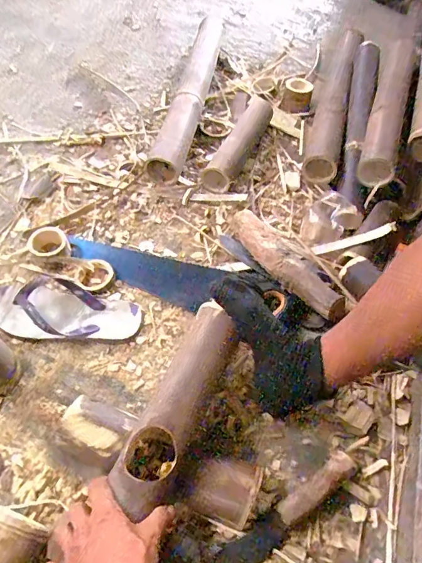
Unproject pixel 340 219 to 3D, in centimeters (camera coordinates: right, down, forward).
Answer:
(26.1, -12.4, 84.6)

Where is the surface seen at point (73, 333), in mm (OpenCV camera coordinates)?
(-222, 83, 676)

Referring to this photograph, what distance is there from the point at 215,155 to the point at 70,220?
0.365 m

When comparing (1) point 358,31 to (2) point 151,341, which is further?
(1) point 358,31

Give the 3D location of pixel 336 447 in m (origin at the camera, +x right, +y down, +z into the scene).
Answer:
(0.186, 0.245, 0.623)

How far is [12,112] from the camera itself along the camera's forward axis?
0.997 m

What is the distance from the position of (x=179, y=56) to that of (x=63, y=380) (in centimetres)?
98.7

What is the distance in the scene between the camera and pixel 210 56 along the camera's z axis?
1114mm

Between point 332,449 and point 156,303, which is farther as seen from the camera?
point 156,303

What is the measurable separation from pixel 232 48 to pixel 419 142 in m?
0.645

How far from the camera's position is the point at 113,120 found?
1.018 meters

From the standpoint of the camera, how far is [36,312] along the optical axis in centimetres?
67.1

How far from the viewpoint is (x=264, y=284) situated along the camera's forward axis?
74.7cm

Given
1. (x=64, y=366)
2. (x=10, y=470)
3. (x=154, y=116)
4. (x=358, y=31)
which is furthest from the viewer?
(x=358, y=31)

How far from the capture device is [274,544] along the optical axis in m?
0.544

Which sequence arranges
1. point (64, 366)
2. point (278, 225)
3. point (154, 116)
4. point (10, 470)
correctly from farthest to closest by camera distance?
point (154, 116) > point (278, 225) > point (64, 366) > point (10, 470)

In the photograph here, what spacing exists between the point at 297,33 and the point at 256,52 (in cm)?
19.1

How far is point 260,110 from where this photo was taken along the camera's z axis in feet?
3.431

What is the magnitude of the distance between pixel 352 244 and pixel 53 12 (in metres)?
1.098

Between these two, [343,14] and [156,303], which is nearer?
[156,303]

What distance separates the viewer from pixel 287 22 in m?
1.341

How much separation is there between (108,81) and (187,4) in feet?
1.700

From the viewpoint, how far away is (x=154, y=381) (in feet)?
2.202
